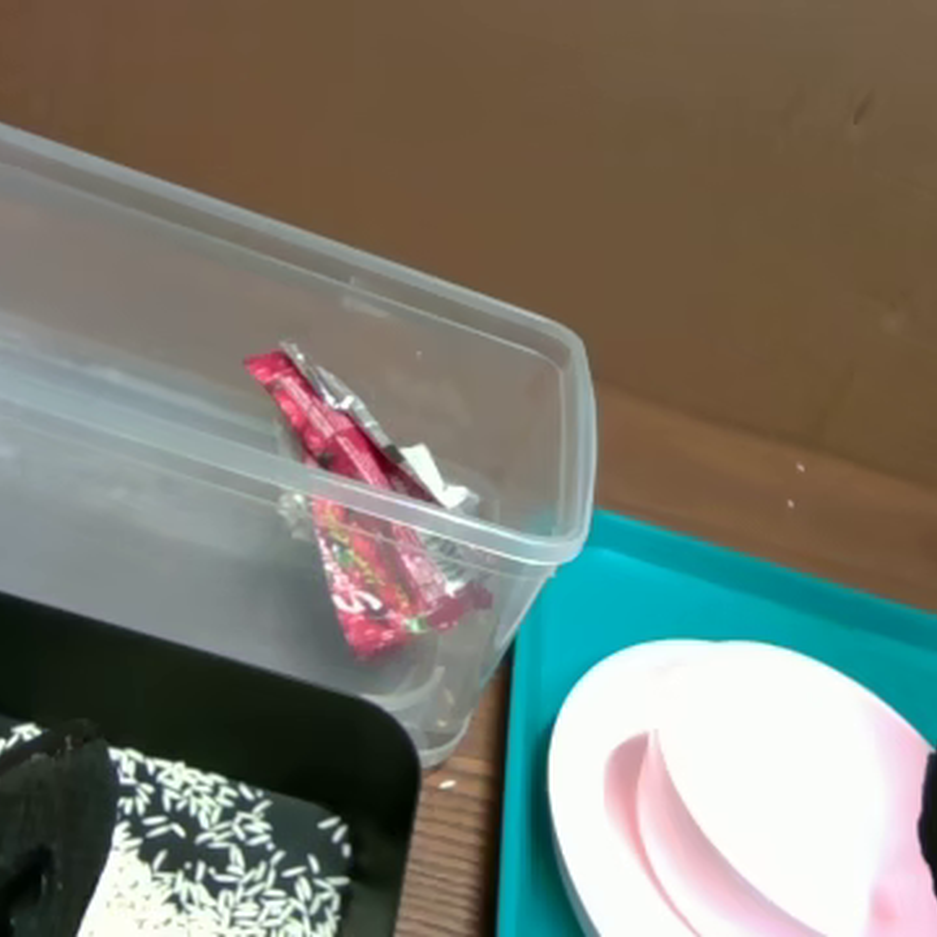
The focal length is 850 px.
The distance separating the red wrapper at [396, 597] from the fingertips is 16.1 cm.
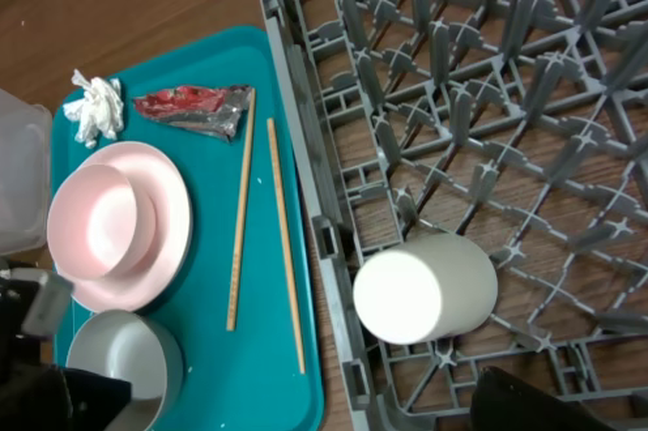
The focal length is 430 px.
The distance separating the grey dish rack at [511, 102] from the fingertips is 32.5 cm.
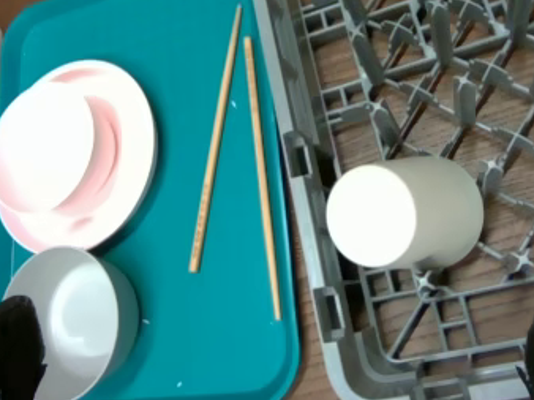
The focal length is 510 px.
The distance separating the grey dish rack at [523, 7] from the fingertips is 30.8 cm.
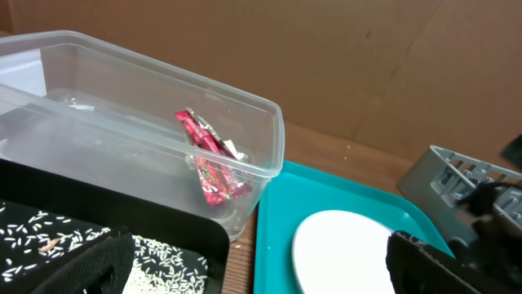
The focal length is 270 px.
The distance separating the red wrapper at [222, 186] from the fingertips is 16.1 cm.
